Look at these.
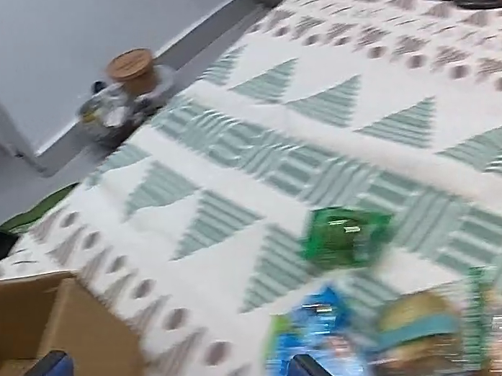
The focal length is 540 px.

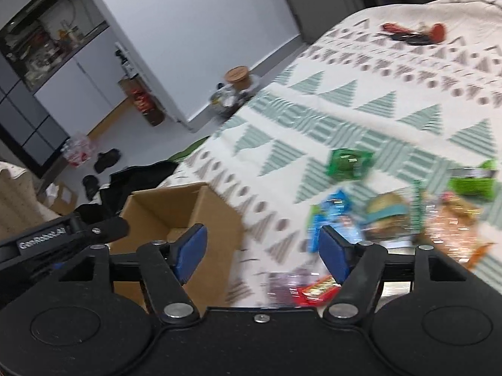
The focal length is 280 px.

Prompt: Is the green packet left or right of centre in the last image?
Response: right

